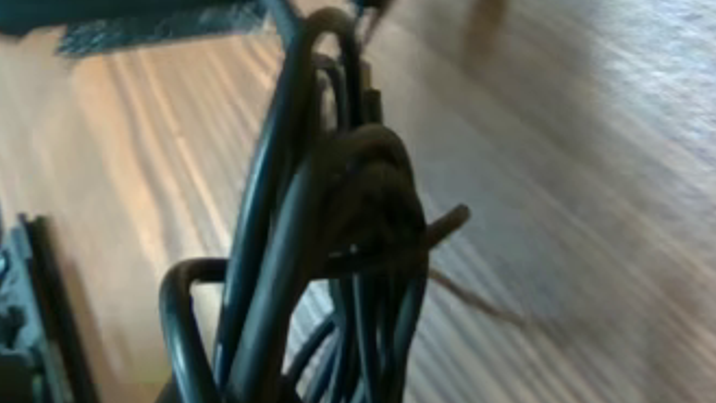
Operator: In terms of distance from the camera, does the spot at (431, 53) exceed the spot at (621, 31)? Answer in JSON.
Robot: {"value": true}
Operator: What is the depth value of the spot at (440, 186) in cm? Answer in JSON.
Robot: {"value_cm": 26.2}
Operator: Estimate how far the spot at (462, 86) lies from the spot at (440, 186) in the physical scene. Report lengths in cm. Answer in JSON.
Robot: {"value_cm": 3.7}
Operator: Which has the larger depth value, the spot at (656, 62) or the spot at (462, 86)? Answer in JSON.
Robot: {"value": "spot at (462, 86)"}
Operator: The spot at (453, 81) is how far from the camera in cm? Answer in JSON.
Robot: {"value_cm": 26.5}
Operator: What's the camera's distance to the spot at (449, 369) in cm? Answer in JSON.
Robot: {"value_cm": 24.8}
